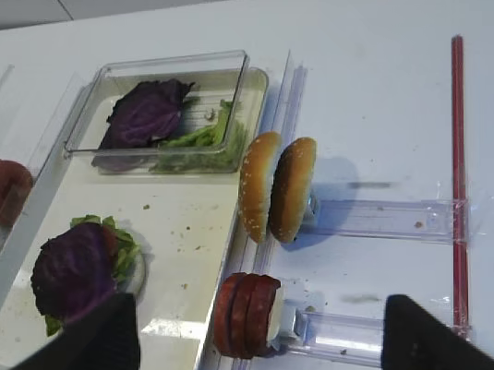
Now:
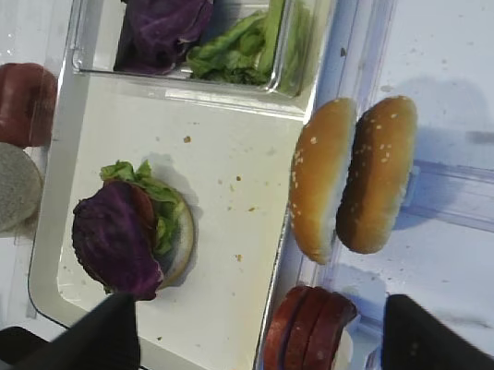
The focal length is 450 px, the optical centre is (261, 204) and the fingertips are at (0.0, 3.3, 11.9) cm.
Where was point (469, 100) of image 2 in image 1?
[346, 166]
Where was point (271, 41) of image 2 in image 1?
[219, 136]
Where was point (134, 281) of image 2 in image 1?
[89, 299]
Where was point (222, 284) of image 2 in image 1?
[169, 310]
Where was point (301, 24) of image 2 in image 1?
[238, 130]
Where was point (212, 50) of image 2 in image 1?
[176, 143]
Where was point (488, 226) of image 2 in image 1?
[368, 234]
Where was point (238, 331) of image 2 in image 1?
[180, 350]
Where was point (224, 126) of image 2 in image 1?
[179, 195]
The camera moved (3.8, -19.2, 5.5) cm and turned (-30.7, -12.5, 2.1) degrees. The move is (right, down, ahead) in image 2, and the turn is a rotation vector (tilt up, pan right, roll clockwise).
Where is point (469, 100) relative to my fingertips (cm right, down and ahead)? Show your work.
Match in image 1: (346, 166)
Lens distortion: small
Without the rotation = (346, 166) rotated by (30.7, 12.5, -2.1) degrees = (484, -141)
Parallax in y = -141 − 100 = -241 px
Pixels from centre = -141 − 204 = -345 px
Depth = (focal length × move down − pixels from centre × move ahead) ÷ parallax = (450 × (-19.2) − (-345) × 5.5) ÷ (-241) = (-8640 − (-1897.5)) ÷ (-241) = -6742.5 ÷ (-241) = 28.0 cm
Right of the camera ≈ 12.8 cm
Down from the camera ≈ -6.4 cm
Offset = (right, down, depth) − fingertips = (12.8, -6.4, 28.0) − (0.0, 3.3, 11.9) = (12.8, -9.7, 16.1) cm
Between the fingers? no
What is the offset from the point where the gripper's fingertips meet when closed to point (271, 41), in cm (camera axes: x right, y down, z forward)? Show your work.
Match in image 1: (219, 136)
Lens distortion: small
Without the rotation = (219, 136) rotated by (30.7, 12.5, -2.1) degrees = (314, -166)
Parallax in y = -166 − 41 = -207 px
Pixels from centre = -166 − 204 = -370 px
Depth = (focal length × move down − pixels from centre × move ahead) ÷ parallax = (450 × (-19.2) − (-370) × 5.5) ÷ (-207) = (-8640 − (-2035)) ÷ (-207) = -6605 ÷ (-207) = 31.9 cm
Right of the camera = (x − centre x) × depth ÷ focal length = (271 − 261) × 31.9 ÷ 450 = 0.7 cm
Down from the camera = (y − centre y) × depth ÷ focal length = (41 − 204) × 31.9 ÷ 450 = -11.6 cm
Offset = (right, down, depth) − fingertips = (0.7, -11.6, 31.9) − (0.0, 3.3, 11.9) = (0.7, -14.9, 20.0) cm
Between the fingers? no
